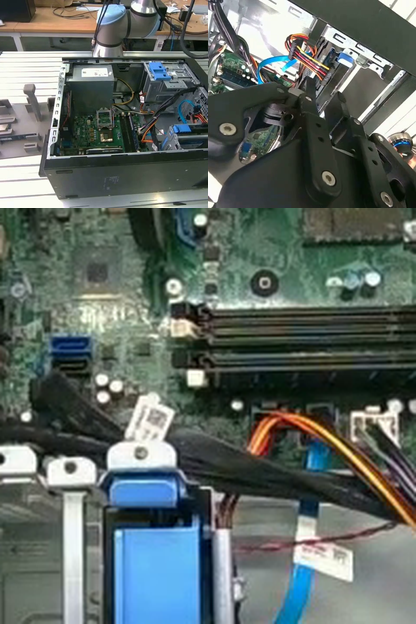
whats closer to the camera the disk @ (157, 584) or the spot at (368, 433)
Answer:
The disk @ (157, 584).
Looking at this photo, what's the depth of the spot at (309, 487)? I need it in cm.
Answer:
Approximately 29.4 centimetres.
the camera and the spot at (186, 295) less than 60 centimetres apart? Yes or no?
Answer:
Yes.
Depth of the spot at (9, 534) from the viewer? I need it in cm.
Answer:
Approximately 35.9 centimetres.
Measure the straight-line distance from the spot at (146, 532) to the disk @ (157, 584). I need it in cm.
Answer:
Approximately 1.3 centimetres.
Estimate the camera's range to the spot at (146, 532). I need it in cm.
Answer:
Approximately 20.8 centimetres.
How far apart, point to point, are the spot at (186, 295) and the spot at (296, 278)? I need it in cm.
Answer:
Approximately 4.7 centimetres.
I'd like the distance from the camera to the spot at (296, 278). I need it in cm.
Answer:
Approximately 36.9 centimetres.
